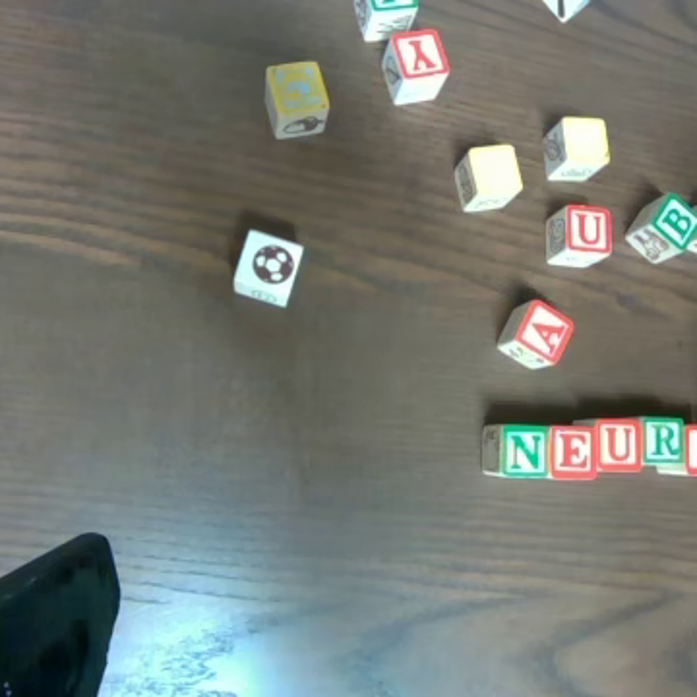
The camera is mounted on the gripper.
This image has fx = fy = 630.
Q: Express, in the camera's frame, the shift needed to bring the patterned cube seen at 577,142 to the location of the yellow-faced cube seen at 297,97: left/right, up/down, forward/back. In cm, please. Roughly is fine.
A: left 17, up 1, back 4
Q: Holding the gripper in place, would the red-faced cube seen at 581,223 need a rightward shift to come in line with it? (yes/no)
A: No
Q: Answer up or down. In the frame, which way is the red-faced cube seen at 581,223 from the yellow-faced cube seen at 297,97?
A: down
